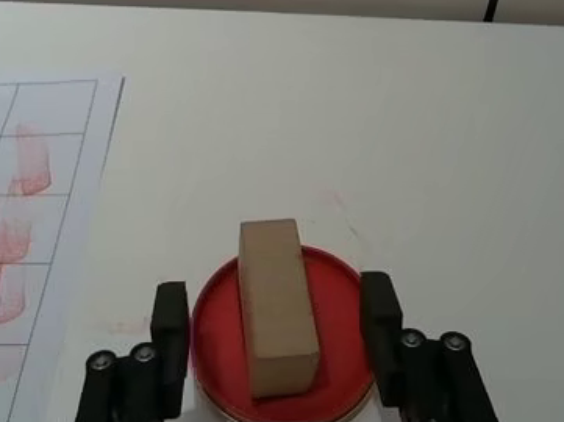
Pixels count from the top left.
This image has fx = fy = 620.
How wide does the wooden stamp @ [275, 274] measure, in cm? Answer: About 2.0 centimeters, judging by the image.
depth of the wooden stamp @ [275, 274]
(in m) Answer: About 0.182 meters.
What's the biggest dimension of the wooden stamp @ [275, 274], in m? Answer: About 0.054 meters.
